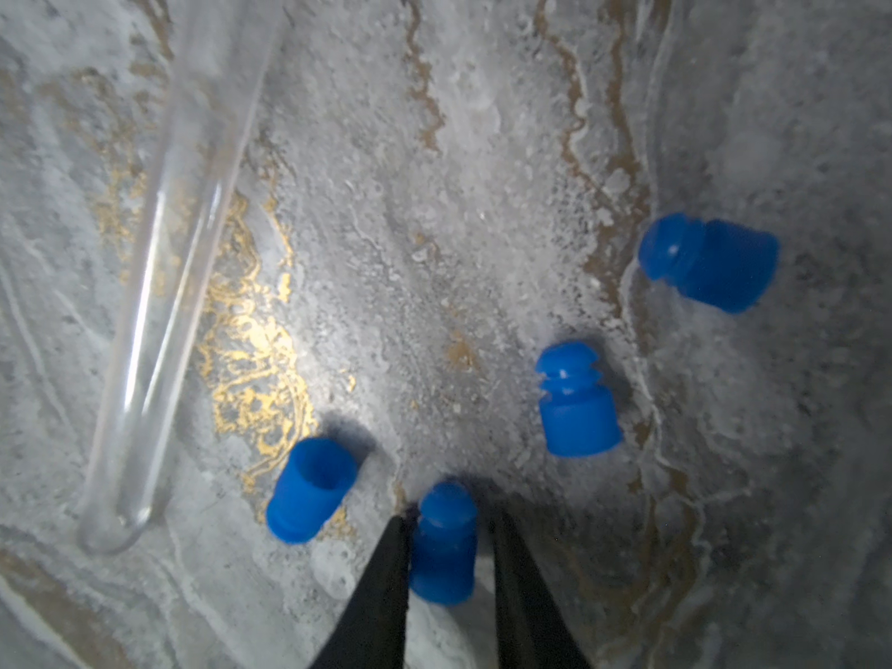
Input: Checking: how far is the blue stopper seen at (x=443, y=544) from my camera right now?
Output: About 8.4 cm from the camera.
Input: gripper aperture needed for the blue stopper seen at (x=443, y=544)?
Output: About 1.5 cm across.
